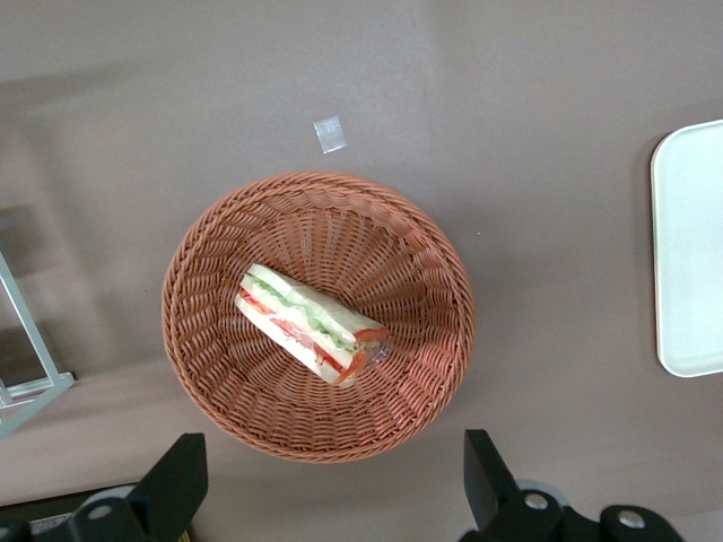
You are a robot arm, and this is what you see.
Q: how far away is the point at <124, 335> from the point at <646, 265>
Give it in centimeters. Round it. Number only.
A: 56
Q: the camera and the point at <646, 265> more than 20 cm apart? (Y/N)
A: Y
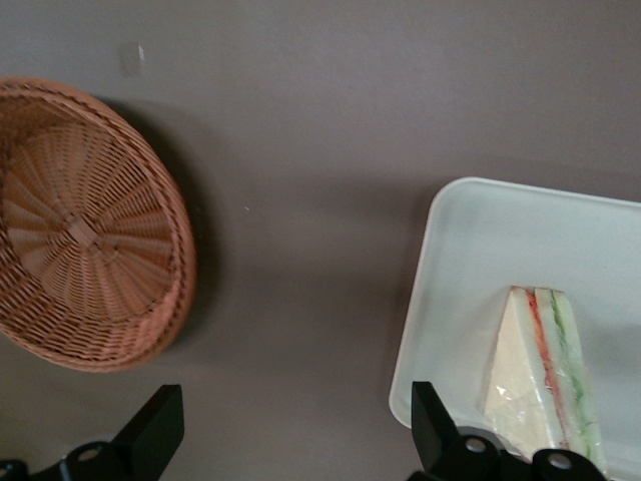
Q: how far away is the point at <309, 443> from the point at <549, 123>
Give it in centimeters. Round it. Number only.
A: 41
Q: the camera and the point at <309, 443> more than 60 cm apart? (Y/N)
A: N
